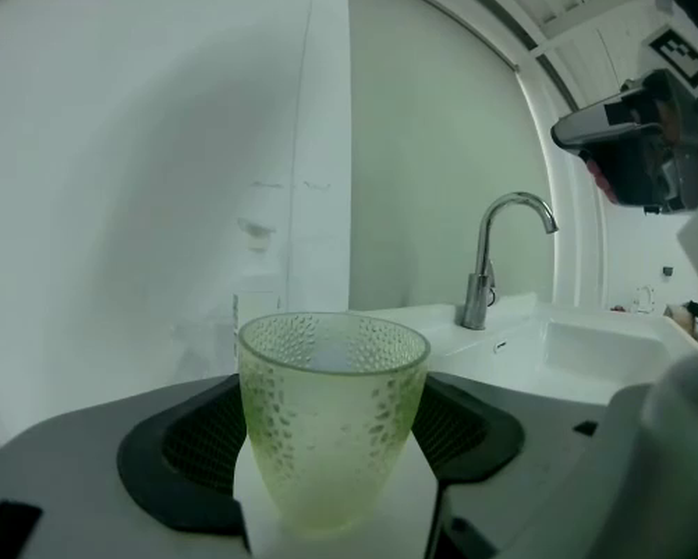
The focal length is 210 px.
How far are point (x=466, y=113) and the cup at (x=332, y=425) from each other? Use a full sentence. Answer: The estimated distance from the cup at (x=332, y=425) to point (x=466, y=113) is 42.1 inches.
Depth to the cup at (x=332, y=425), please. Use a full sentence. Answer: The cup at (x=332, y=425) is at a depth of 3.4 inches.
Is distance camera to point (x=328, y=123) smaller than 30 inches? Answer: yes
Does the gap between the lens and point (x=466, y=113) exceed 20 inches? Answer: yes
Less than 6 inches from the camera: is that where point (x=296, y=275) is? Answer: no
